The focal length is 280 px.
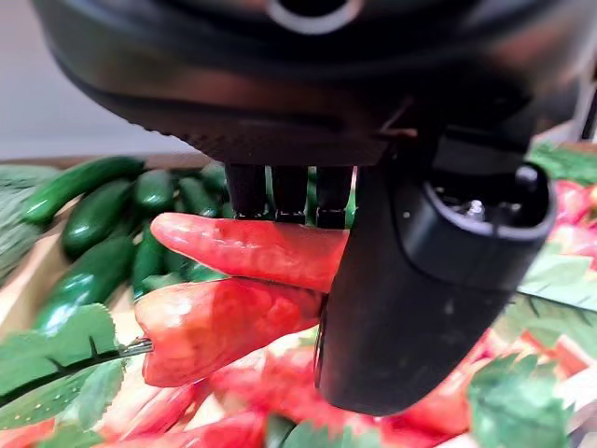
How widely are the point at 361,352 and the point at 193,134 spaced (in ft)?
0.219

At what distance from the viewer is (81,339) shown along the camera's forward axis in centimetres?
7.4

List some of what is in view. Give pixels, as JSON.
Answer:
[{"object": "orange carrot", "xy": [247, 250]}]

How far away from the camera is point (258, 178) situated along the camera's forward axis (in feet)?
0.414

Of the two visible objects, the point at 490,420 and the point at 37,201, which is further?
the point at 37,201

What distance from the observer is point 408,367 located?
7.0 cm

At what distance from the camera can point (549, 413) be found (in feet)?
0.497

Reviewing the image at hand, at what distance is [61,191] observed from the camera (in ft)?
1.002

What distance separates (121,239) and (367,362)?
0.346 m

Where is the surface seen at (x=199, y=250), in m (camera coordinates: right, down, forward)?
(-0.043, 0.005, 0.106)

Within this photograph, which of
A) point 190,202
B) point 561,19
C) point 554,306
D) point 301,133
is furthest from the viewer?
point 190,202

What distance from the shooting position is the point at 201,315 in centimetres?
9.1

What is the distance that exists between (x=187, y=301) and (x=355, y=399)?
0.061m

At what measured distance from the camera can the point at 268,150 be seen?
0.247 feet

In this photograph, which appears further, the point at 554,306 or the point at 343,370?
the point at 554,306

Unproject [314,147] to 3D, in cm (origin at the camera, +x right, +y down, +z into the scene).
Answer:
(0.0, -2.2, 7.0)

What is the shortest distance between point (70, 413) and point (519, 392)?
0.202 meters

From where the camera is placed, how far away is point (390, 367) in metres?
0.072
